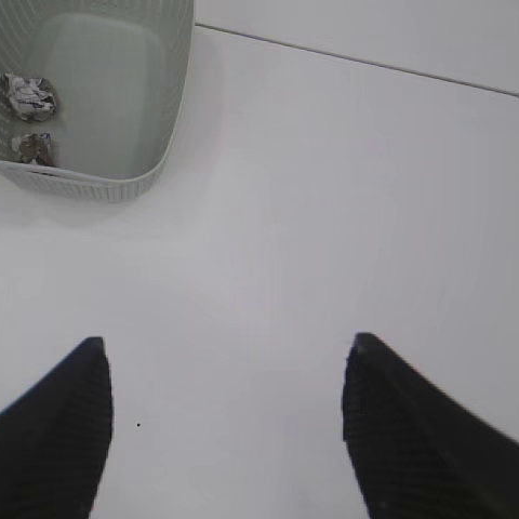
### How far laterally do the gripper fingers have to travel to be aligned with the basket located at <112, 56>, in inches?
3.8 inches left.

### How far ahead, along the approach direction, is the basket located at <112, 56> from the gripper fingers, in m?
0.428 meters.

